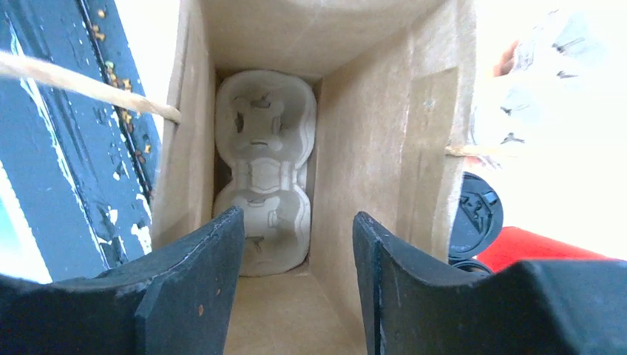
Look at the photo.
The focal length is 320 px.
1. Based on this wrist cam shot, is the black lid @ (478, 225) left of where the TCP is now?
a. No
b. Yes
a
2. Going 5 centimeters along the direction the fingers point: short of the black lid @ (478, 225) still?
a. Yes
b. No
a
